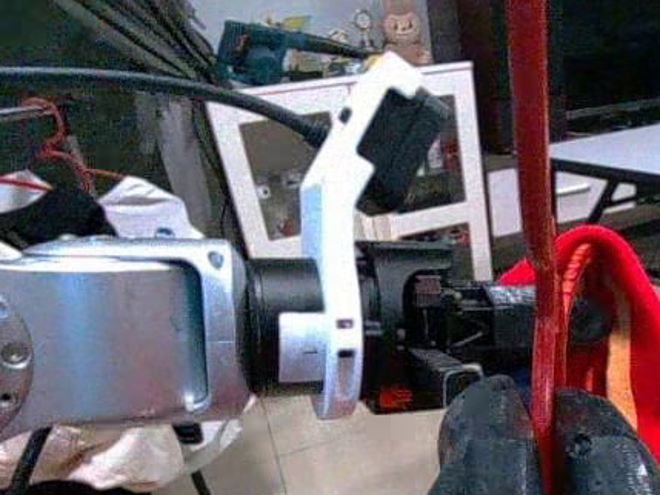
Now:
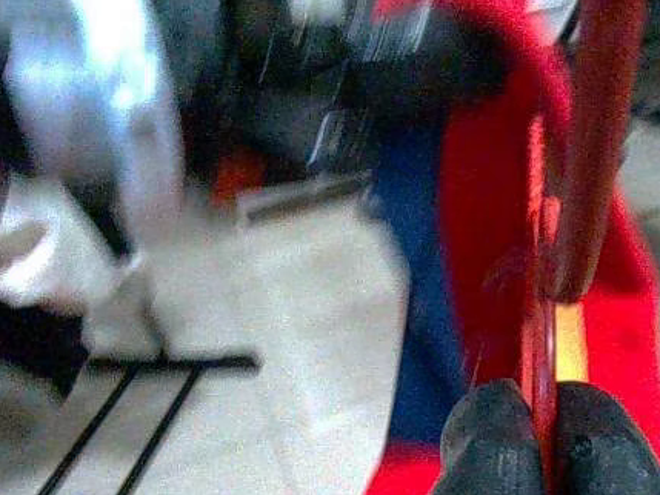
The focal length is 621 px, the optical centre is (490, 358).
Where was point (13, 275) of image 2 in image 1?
[95, 461]
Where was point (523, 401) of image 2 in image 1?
on the gripper
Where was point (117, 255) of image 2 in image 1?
[191, 436]
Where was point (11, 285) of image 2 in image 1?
[93, 469]
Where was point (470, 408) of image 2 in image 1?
on the gripper
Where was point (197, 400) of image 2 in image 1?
out of view
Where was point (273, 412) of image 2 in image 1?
out of view
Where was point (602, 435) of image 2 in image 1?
on the gripper
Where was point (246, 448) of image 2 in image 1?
out of view
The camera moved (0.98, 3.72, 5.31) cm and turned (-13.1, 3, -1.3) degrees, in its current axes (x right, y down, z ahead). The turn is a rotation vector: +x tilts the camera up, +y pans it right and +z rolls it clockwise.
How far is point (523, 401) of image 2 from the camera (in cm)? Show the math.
Match in image 1: it moves with the camera, so can't triangulate
Estimated depth: about 8.7 cm
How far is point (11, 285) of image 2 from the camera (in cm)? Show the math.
Match in image 1: (93, 469)
Lens distortion: small
Without the rotation = (93, 469) rotated by (13.1, -3, 1.3) degrees = (50, 318)
Parallax in x = 50 - 11 = 39 px
Pixels from centre = 50 - 490 = -440 px
Depth = (focal length * move right - pixels from centre * move ahead) / parallax = (621 * 0.98 - (-440) * 5.31) / 39 = (608.58 - (-2336.4)) / 39 = 2944.98 / 39 = 75.5 cm
